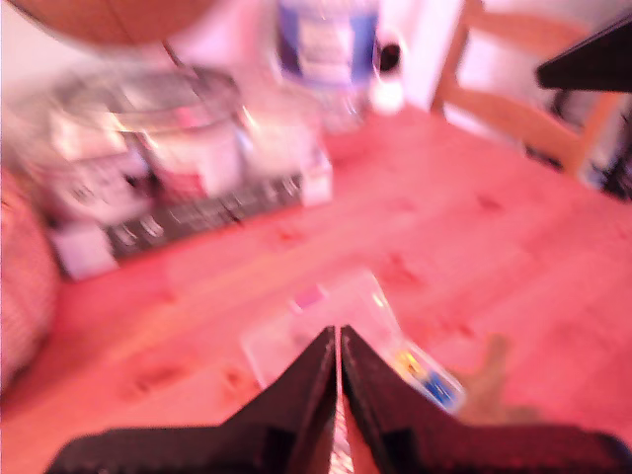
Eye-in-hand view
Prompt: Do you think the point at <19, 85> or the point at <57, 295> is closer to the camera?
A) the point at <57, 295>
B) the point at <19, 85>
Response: A

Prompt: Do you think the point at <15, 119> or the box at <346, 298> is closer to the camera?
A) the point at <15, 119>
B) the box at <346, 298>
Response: B

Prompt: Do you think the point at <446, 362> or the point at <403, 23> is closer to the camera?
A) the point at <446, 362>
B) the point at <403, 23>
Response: A

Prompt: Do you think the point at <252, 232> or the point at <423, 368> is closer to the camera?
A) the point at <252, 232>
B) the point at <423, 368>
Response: B

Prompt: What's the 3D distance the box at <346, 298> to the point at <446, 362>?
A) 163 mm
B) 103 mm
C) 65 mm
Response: B

